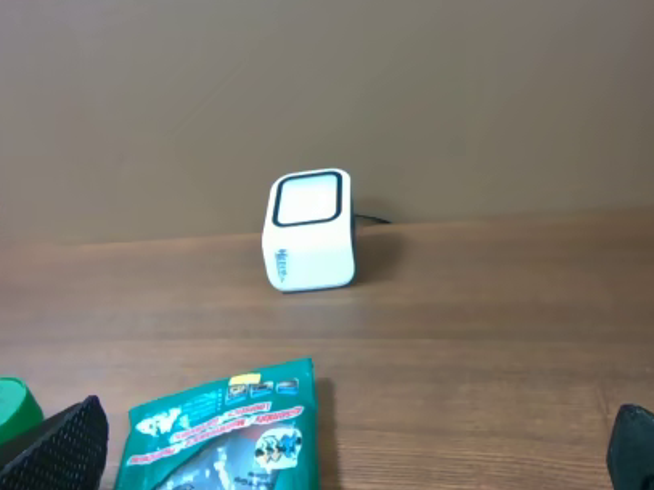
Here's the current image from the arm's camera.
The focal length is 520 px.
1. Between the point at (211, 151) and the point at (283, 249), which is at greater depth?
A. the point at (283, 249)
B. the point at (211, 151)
B.
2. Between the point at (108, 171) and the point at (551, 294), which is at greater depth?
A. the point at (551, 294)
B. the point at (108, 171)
B.
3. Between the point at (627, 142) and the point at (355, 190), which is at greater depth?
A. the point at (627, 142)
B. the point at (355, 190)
B.
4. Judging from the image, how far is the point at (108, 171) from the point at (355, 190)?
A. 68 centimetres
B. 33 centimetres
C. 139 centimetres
B.
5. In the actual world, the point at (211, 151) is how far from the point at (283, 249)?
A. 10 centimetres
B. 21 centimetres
B.
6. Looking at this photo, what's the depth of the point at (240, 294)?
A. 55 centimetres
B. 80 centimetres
A.
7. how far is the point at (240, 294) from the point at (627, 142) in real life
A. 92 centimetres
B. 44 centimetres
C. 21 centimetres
B.
